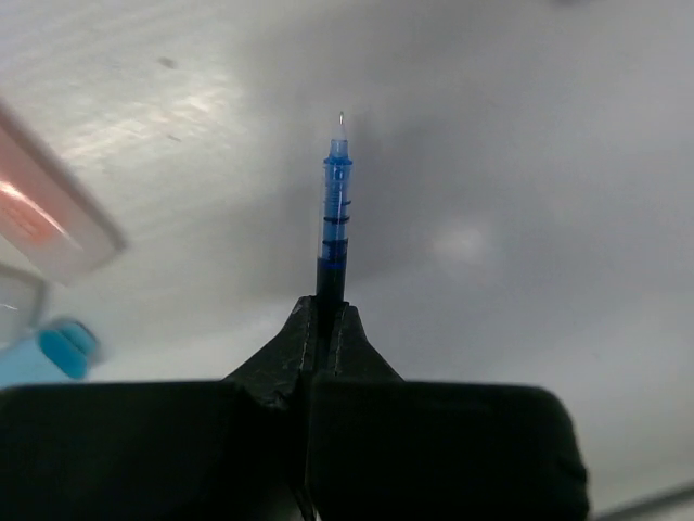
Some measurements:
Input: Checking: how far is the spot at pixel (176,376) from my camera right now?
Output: 17.2 cm
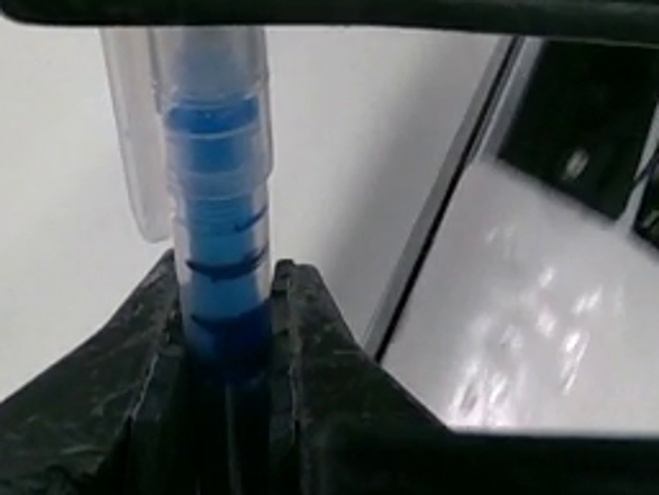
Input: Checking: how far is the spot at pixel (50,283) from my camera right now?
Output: 43.3 cm
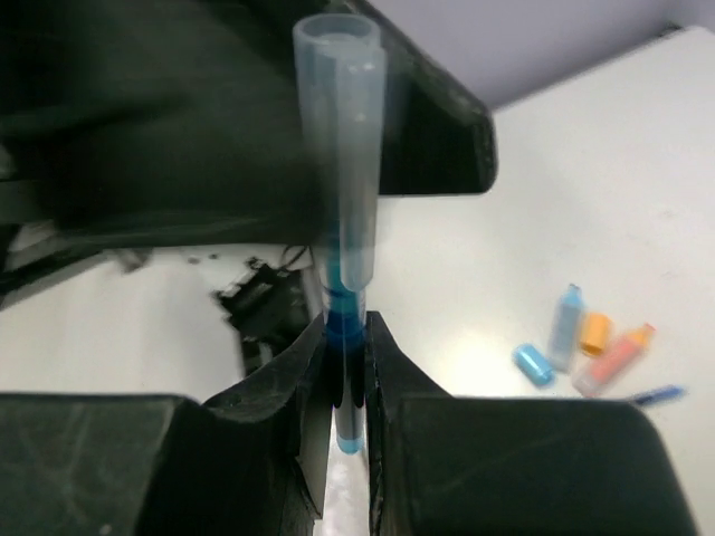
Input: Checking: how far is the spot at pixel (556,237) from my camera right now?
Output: 55.2 cm
